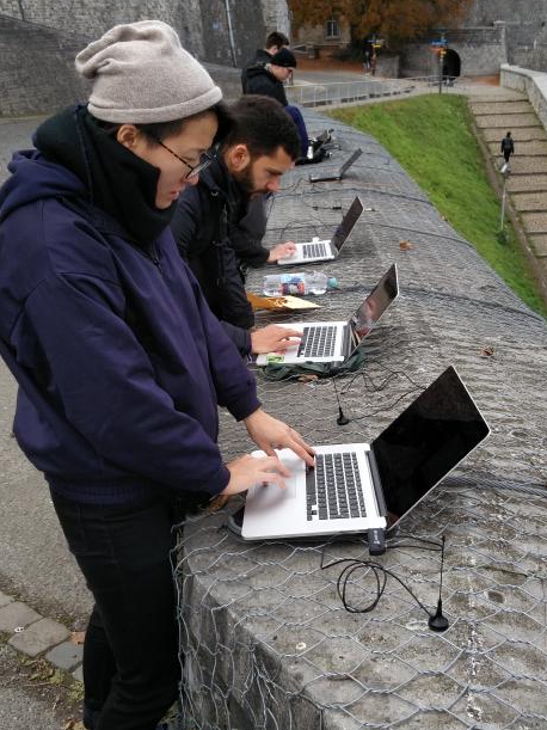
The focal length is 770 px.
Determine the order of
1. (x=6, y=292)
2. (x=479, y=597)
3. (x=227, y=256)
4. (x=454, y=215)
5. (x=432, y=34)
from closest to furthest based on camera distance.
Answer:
(x=6, y=292)
(x=479, y=597)
(x=227, y=256)
(x=454, y=215)
(x=432, y=34)

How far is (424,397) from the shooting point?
2493mm

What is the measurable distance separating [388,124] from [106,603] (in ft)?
61.7

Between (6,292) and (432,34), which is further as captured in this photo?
(432,34)

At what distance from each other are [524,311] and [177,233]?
358 cm

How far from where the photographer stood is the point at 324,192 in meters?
8.34

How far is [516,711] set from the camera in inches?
69.8

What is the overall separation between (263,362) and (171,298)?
1.89 meters

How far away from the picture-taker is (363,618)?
2.08 m

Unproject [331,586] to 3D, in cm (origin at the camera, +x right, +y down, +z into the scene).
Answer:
(17, 63, 219)

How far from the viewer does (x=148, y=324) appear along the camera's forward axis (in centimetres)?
191

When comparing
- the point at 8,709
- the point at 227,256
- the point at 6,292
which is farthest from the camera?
the point at 227,256

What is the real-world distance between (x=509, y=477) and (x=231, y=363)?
1.20m

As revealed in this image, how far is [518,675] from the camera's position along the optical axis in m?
1.88

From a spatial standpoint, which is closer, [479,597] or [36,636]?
[479,597]

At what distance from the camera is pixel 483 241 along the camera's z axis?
1370 cm

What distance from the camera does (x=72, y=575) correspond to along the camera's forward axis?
3744mm

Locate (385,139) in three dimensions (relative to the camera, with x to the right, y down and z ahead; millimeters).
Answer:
(2586, -5221, 17707)

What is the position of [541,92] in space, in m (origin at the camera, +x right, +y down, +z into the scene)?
(7.36, -7.48, 20.85)

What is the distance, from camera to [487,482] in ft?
9.06

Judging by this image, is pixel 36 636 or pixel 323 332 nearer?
pixel 36 636

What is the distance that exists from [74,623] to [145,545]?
166 centimetres

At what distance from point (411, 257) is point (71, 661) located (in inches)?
161
